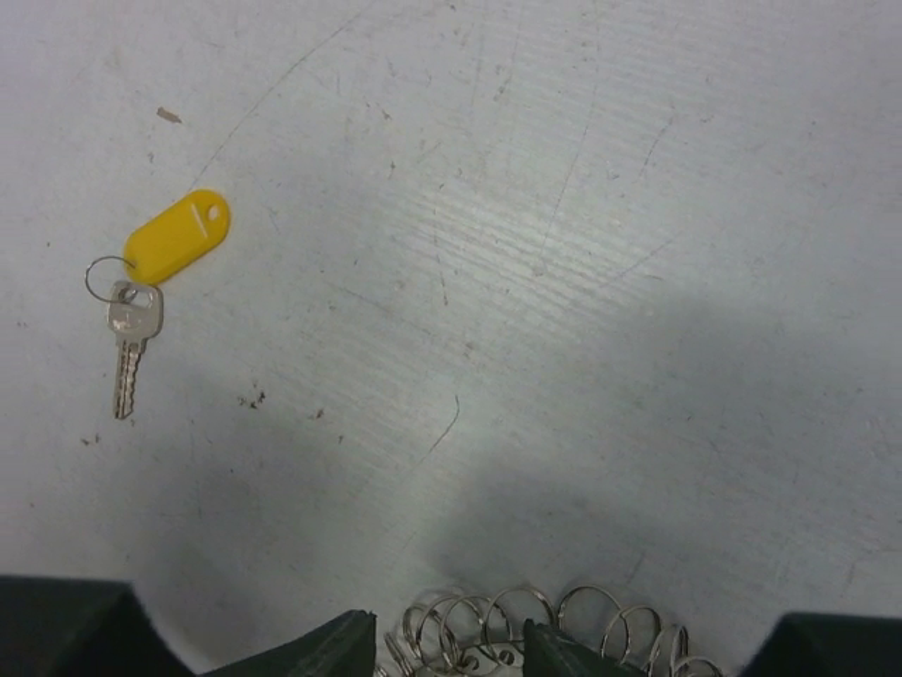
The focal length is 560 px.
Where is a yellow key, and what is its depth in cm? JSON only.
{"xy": [192, 226], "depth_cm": 18.7}
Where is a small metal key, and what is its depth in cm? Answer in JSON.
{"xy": [136, 323], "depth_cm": 19.7}
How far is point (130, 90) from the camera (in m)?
0.193
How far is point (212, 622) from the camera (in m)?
0.196
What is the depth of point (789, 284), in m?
0.138
